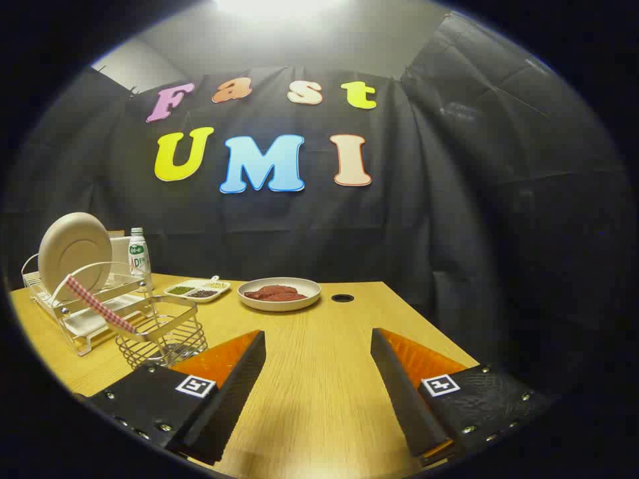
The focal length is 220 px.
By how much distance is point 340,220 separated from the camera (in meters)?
0.871

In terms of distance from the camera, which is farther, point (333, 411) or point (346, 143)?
point (346, 143)

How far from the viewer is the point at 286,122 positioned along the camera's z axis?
0.872m

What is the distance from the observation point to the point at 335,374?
189mm

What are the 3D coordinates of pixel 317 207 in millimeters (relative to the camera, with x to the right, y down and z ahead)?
(-10, -149, 867)

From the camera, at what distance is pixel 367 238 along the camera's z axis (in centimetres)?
87.4

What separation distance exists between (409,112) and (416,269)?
91.5 centimetres

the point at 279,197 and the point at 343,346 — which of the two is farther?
the point at 279,197

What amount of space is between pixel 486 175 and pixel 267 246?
2.837 feet

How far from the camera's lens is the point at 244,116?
854 millimetres

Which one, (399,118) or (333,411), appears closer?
(333,411)

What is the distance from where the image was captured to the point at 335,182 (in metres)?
0.880

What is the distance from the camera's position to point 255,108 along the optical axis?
86.1cm

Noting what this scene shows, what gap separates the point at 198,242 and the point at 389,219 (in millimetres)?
812

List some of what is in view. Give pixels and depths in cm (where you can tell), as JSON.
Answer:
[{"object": "wire dish rack", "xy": [65, 309]}, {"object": "red-and-white checked handle", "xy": [98, 305]}, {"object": "wire basket", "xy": [165, 338]}, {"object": "pale round plate", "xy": [74, 251]}, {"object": "bottle", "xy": [139, 256], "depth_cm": 43.3}]

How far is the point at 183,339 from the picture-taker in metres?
0.253

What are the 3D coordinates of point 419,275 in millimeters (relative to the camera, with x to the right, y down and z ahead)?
(417, 167, 829)

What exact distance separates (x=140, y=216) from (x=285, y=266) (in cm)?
77.4
